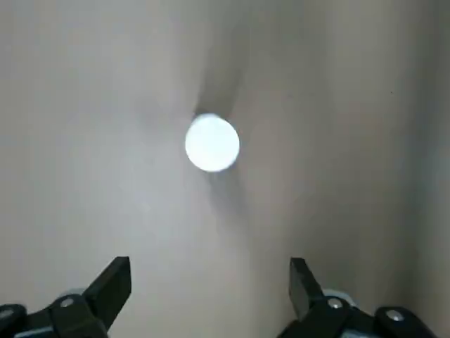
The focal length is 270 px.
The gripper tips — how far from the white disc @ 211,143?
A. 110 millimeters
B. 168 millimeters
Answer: B
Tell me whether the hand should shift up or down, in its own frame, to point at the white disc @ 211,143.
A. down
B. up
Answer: B
